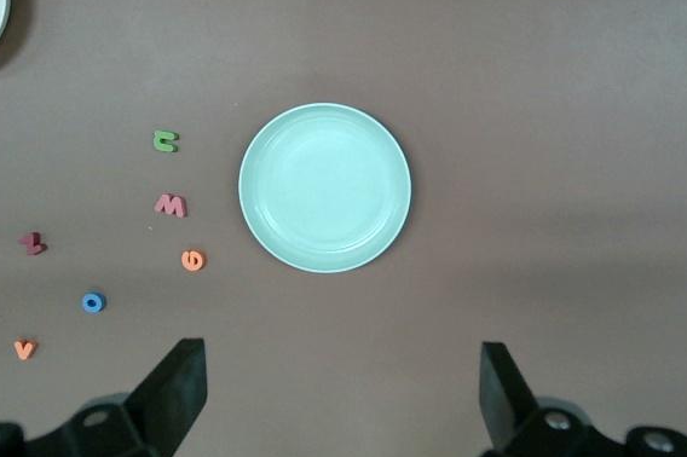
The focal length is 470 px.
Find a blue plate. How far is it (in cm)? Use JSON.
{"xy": [324, 173], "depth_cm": 55.4}
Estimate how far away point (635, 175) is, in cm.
55.3
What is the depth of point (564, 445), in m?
0.10
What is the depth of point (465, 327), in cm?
58.6
